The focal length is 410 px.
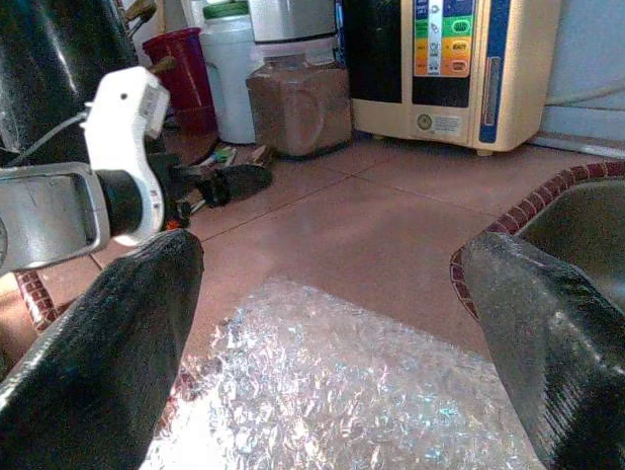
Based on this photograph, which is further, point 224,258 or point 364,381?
point 224,258

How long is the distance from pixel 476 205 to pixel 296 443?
0.299 metres

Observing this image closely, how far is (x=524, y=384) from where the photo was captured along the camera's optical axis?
0.243ft

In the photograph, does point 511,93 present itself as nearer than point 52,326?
No

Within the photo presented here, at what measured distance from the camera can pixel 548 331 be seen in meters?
0.066

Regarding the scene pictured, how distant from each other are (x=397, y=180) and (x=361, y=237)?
130mm

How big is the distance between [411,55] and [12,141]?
437 mm

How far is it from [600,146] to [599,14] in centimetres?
15.3

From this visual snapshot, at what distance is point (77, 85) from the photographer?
15.52 inches

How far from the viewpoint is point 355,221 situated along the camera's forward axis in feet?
1.273

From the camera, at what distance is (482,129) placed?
0.449 meters

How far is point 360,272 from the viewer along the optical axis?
0.315 meters

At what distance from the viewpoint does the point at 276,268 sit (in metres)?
0.330

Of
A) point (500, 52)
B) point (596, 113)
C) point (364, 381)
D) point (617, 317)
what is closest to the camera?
point (617, 317)

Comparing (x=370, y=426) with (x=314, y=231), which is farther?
(x=314, y=231)

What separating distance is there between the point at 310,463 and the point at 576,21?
1.861 ft

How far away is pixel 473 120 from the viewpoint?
45.1 centimetres

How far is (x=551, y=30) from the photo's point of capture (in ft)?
1.408

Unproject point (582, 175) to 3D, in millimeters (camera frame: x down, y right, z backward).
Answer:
(-64, 292, -439)

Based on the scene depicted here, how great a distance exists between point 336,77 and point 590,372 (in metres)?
0.511

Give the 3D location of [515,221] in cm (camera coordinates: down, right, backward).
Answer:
(-1.2, 18.4, -36.8)

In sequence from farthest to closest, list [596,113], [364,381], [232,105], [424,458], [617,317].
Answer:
1. [232,105]
2. [596,113]
3. [364,381]
4. [424,458]
5. [617,317]

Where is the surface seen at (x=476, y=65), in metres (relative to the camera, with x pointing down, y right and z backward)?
(-0.178, 0.173, -0.425)
